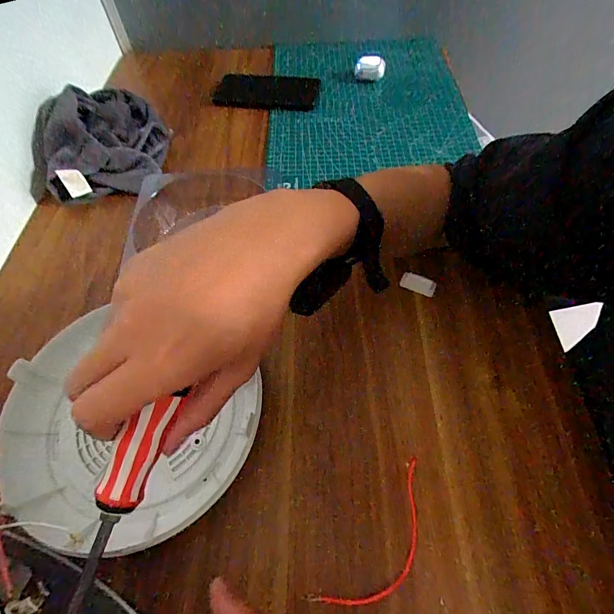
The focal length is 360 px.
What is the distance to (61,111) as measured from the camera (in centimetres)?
46.8

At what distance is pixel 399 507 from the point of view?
285 mm

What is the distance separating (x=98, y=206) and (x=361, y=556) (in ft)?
1.595

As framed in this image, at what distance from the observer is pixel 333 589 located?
10.02 inches

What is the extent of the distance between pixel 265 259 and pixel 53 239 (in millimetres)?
389

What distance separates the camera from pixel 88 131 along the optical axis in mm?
492

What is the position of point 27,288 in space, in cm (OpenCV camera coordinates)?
(-31.9, -2.2, 41.0)

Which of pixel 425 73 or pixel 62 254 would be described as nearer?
pixel 62 254

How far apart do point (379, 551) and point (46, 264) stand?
46.0cm

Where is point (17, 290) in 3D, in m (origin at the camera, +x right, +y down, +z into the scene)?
(-0.326, -0.018, 0.405)

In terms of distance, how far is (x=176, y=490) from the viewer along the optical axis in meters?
0.288

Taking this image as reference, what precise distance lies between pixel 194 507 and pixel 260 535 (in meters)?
0.055

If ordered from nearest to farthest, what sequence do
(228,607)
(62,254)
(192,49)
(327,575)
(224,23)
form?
(228,607) → (327,575) → (62,254) → (224,23) → (192,49)

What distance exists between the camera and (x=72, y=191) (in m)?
0.460

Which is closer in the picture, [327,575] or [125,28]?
[327,575]

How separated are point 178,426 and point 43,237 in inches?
15.13

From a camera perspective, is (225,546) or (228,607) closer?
(228,607)

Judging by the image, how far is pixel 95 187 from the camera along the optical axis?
0.472 meters

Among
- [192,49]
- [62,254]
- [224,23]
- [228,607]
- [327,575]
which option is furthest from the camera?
[192,49]

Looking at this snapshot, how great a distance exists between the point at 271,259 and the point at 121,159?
411 millimetres

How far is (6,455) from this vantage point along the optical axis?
28.2 centimetres

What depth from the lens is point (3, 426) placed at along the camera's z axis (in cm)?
28.6

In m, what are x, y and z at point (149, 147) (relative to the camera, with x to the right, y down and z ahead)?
(-0.220, -0.222, 0.500)
